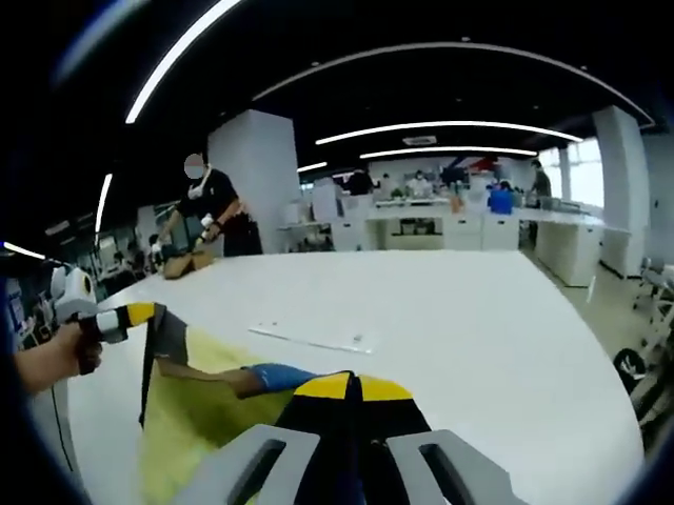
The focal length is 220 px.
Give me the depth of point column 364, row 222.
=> approximately 2.24 metres
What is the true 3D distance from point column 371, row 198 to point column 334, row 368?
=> approximately 2.28 metres
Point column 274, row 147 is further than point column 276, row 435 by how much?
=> approximately 2.85 metres
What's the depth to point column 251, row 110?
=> approximately 2.32 metres
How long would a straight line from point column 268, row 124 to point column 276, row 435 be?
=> approximately 3.67 metres
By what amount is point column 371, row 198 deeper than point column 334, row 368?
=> approximately 2.06 metres
